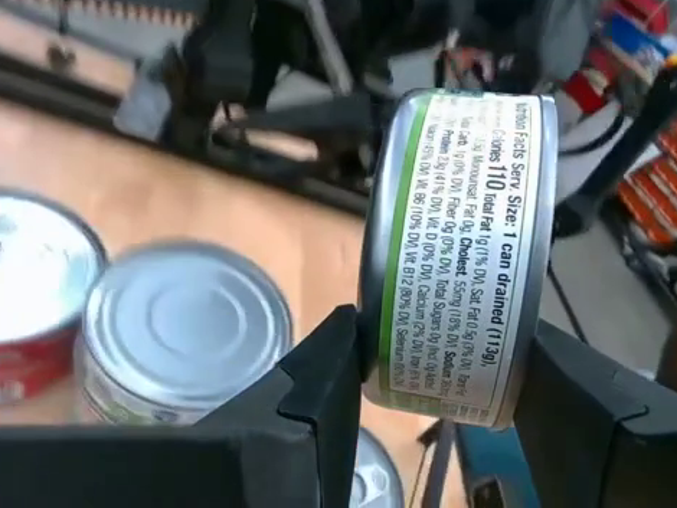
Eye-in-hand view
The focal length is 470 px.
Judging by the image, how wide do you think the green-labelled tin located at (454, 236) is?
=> 3.4 cm.
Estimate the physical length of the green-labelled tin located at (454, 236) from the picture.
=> 7.1 cm.
